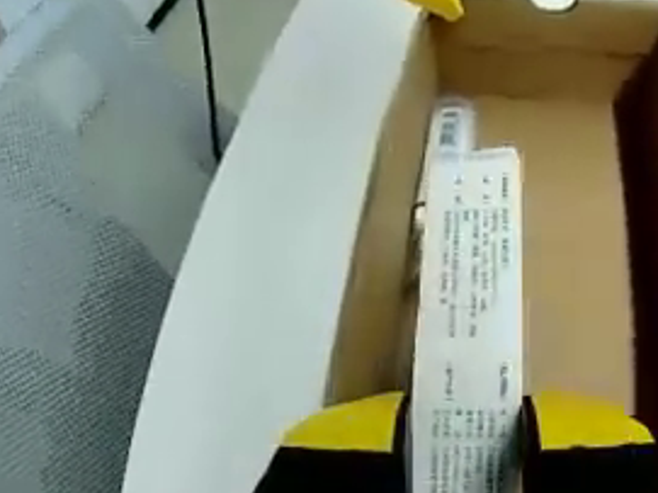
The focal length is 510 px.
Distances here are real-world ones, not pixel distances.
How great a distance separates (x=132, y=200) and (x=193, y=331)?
0.338ft

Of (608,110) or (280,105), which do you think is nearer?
(608,110)

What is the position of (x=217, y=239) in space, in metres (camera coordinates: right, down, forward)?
(-0.074, -0.003, 0.334)

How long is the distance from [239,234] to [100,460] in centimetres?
19.4

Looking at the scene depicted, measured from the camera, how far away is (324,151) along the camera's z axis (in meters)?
0.35

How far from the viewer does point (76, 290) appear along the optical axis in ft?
1.05

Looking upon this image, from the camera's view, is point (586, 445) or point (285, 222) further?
point (285, 222)

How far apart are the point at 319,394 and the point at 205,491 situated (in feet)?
0.29

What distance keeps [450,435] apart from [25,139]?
29.9 centimetres

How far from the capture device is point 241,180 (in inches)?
13.91

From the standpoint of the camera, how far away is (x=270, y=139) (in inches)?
14.36

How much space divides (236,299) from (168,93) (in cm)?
15.6

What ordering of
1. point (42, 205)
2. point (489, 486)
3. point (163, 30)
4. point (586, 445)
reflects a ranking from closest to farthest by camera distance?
point (586, 445) < point (489, 486) < point (42, 205) < point (163, 30)

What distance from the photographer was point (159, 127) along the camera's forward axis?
34.8cm

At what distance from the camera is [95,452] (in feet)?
1.03

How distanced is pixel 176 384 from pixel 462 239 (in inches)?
8.76

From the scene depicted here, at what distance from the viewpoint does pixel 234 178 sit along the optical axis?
0.36 meters

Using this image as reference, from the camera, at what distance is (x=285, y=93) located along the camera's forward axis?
384 millimetres

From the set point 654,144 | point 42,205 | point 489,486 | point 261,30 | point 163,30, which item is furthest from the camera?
point 163,30

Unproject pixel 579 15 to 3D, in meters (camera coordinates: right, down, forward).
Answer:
(0.142, -0.135, 0.250)

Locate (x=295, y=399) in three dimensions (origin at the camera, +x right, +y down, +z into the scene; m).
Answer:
(-0.021, 0.083, 0.272)

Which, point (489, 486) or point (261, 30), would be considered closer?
point (489, 486)

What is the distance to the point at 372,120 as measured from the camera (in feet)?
1.14
